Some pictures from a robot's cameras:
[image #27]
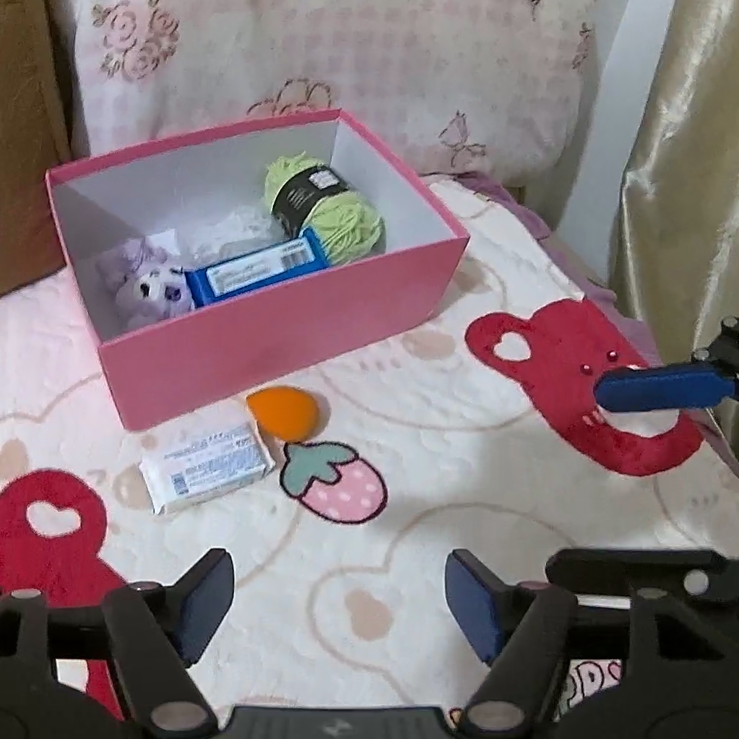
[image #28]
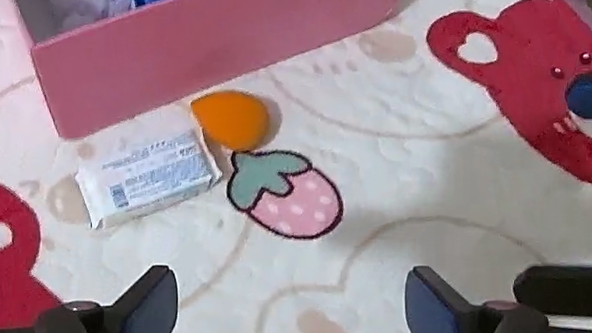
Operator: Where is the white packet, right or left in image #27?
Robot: left
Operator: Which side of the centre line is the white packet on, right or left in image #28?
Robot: left
